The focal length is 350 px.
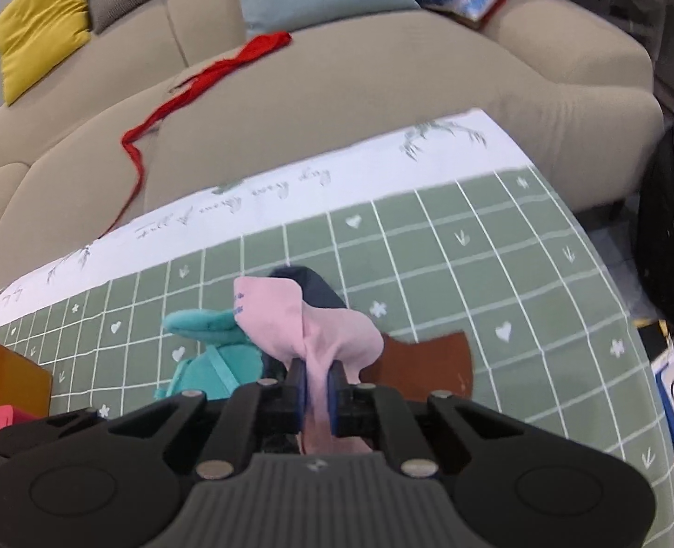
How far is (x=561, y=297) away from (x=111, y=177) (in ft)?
2.307

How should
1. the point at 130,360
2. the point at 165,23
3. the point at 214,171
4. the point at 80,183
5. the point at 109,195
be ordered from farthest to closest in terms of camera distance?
the point at 165,23
the point at 80,183
the point at 109,195
the point at 214,171
the point at 130,360

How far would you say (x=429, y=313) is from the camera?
10.77 inches

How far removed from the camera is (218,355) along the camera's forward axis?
0.251 metres

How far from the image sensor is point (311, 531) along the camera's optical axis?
4.0 cm

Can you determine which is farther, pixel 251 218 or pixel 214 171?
pixel 214 171

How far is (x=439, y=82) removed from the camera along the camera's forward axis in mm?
474

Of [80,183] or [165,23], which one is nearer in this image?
[80,183]

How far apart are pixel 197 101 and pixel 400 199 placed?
47.3cm

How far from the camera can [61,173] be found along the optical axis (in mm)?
638

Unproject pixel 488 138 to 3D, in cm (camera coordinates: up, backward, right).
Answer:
(16.6, -37.6, 18.7)

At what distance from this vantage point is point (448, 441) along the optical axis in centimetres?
7.0

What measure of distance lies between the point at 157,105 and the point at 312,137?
1.538ft

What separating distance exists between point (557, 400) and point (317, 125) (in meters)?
0.438

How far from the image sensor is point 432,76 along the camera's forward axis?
0.484 m

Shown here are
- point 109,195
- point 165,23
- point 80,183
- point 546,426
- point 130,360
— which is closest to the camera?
point 546,426

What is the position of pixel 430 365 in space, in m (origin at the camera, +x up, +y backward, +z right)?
(-0.066, -0.242, 0.068)

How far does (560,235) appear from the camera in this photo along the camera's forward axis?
283mm

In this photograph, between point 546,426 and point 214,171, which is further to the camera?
point 214,171

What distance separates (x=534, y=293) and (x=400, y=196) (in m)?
0.165

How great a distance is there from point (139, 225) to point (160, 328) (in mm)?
190

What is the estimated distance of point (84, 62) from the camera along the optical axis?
731 mm

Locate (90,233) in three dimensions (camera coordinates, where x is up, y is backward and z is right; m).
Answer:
(0.071, -0.471, -0.406)
